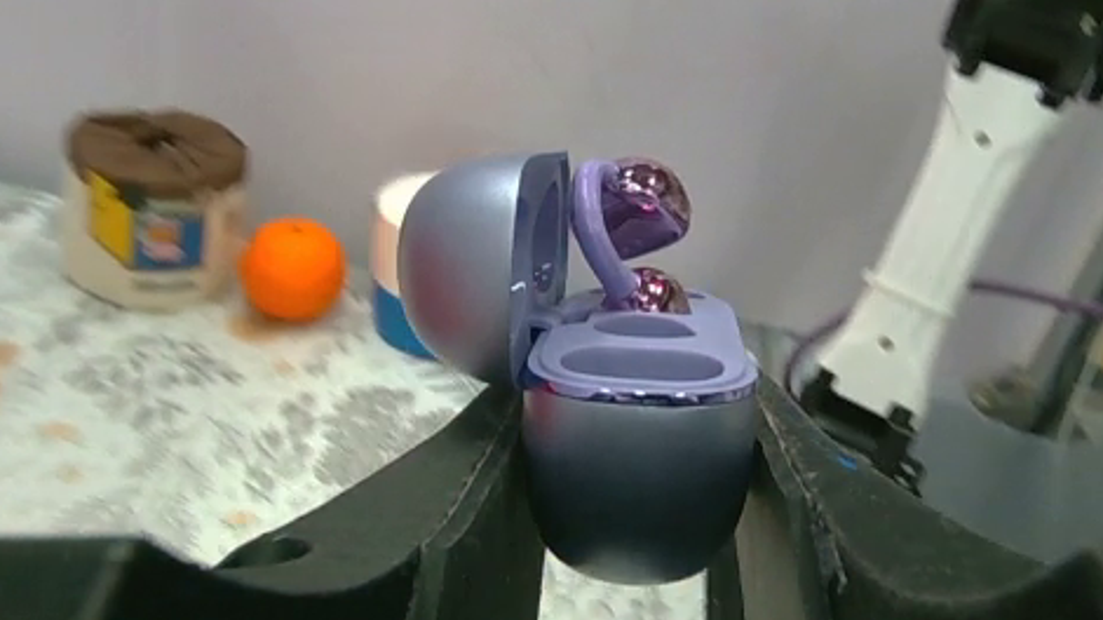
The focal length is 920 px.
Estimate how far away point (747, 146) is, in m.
0.768
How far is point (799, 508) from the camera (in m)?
0.092
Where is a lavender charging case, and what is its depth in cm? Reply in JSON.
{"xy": [639, 407], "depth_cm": 9.5}
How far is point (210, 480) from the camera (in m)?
0.543
